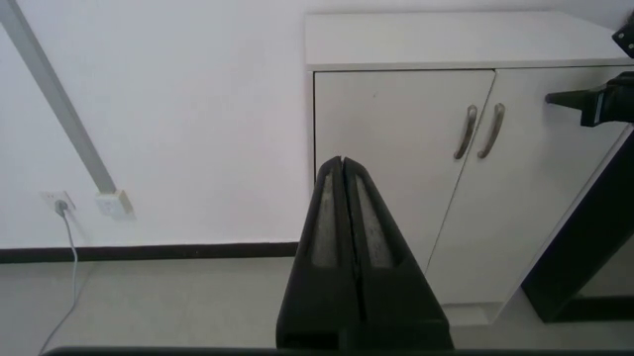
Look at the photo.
Estimate depth: the spot at (x=342, y=94). I need it in mm. No need to be exact.
401 mm
What's the as-the-crow-flies distance from the spot at (x=104, y=22) to the cabinet near (x=396, y=168) (mm)? No need to be exact.
579 mm
From where the camera stands, is the spot at (x=401, y=32) or the spot at (x=476, y=237) closer?
The spot at (x=401, y=32)
So how far is the spot at (x=476, y=237) from the spot at (x=342, y=94) (mm)? No need to be exact.
398 mm
Determine the distance from the spot at (x=494, y=114) to the spot at (x=217, y=260). I need it in mm. No need to be exact.
862 mm
Find the distance between the cabinet near (x=396, y=168) and the camera. I need it in mm. No need to be exact.
483 mm
Depth to the spot at (x=104, y=22), please. I need it in mm. No need to be exact.
587 mm
